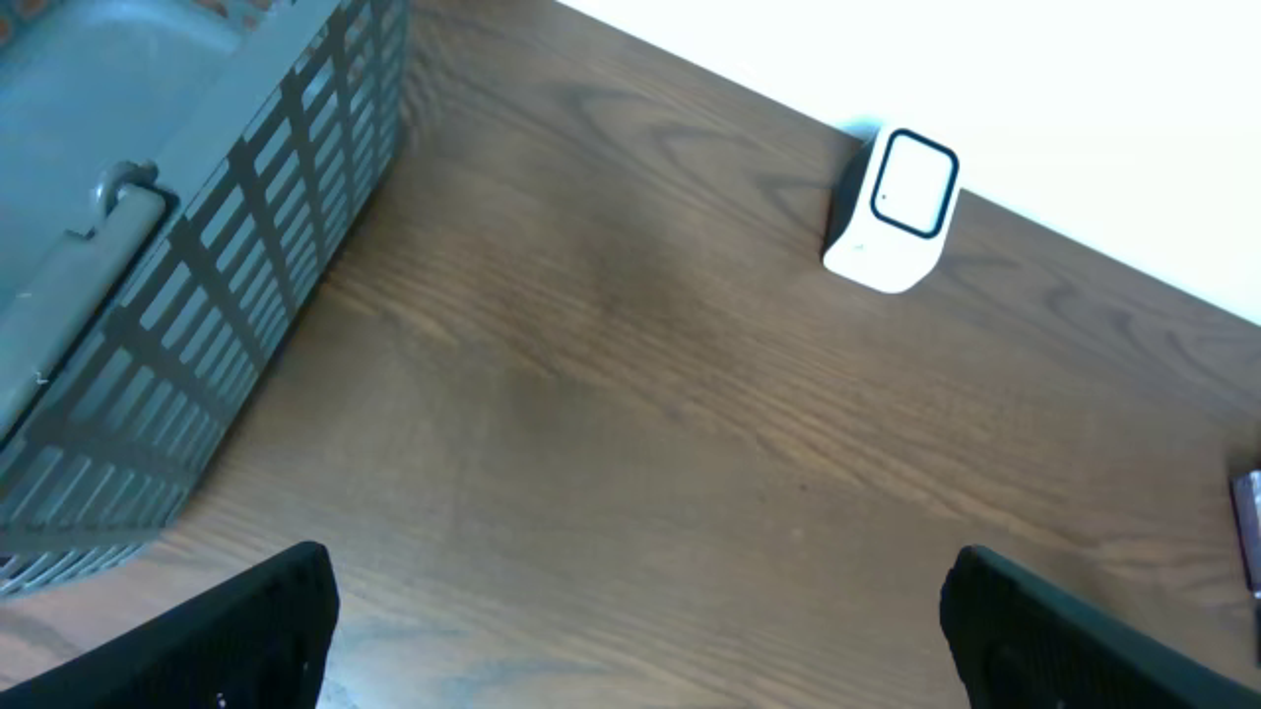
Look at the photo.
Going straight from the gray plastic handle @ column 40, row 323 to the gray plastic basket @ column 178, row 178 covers 6.4 cm.
